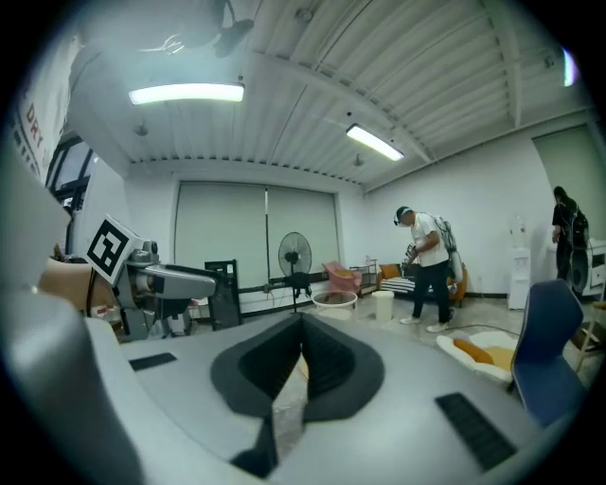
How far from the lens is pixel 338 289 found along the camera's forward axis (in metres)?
2.706

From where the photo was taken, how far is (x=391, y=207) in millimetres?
3273

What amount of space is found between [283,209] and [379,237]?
103.06 inches

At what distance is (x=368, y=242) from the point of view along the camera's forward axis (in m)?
3.809

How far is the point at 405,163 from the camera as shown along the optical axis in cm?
264.1

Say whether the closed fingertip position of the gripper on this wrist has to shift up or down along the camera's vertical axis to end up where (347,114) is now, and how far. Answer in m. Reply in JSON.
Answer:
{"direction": "up", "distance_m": 1.852}

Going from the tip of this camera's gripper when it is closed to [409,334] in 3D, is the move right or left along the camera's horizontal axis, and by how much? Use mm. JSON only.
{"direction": "right", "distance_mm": 1284}

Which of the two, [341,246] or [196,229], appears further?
[341,246]

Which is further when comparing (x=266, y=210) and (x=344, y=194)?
(x=344, y=194)

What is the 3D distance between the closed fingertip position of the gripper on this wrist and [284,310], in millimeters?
2949

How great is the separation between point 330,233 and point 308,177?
4.828 ft

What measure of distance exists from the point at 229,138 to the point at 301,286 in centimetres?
290.4

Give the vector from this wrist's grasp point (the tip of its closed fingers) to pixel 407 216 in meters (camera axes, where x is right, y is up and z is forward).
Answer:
(1.224, 0.376, 1.362)

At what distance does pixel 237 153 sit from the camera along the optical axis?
86.75 inches

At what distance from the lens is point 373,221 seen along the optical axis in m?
3.775

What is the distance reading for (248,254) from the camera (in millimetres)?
2698

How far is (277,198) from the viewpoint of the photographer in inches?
119.77

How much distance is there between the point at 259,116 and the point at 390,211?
3454 millimetres

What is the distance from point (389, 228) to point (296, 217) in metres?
2.378

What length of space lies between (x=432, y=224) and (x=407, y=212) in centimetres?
31.9

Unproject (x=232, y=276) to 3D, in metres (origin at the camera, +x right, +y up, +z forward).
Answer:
(-0.903, -0.405, 1.628)

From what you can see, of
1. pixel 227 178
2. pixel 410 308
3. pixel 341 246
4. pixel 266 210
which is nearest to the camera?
pixel 410 308

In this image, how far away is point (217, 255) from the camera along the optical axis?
95.46 inches

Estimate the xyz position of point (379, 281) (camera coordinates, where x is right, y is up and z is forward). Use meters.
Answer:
(1.680, -0.873, 2.972)

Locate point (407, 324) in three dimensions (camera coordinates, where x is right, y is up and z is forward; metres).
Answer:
(1.424, -1.128, 1.573)

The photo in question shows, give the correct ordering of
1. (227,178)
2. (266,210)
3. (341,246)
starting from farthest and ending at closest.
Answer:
(341,246) → (266,210) → (227,178)
